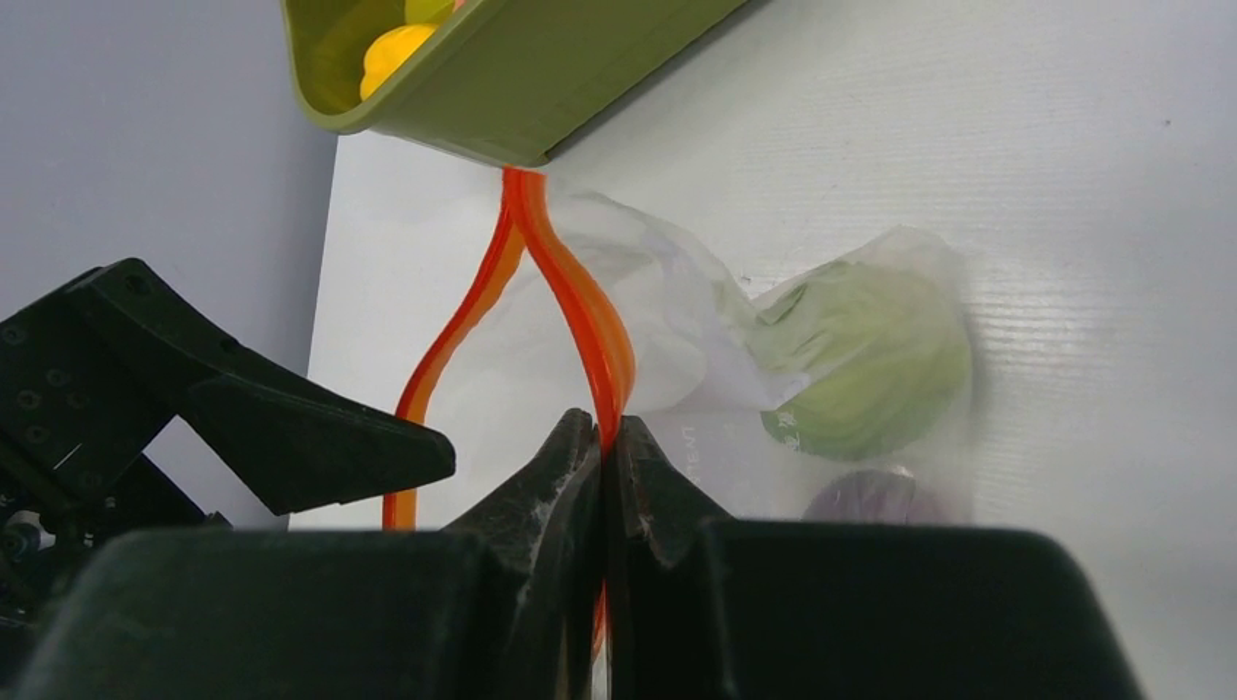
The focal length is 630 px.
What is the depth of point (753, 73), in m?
0.408
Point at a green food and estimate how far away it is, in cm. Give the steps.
Pixel: (865, 328)
Edges: (844, 261), (878, 454)
Span in pixels = √((878 − 844)² + (454 − 261)²) = 196 px
Real span ≈ 10.2 cm
Distance = focal length × real span ÷ span in pixels = 630 × 10.2 ÷ 196 = 32.8 cm
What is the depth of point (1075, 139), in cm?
30.3
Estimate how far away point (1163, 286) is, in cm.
27.9
